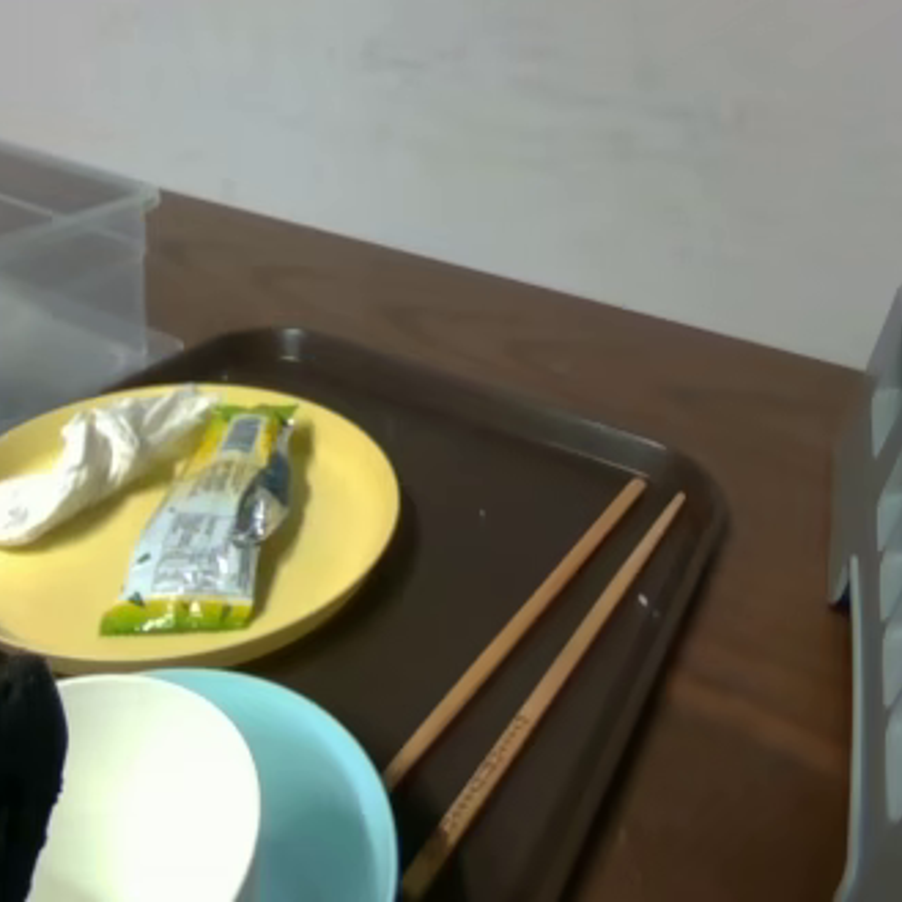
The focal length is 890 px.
the yellow plate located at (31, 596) approach depth from fingertips ... 20 centimetres.
hand lateral shift for the yellow plate ... 17 centimetres left.
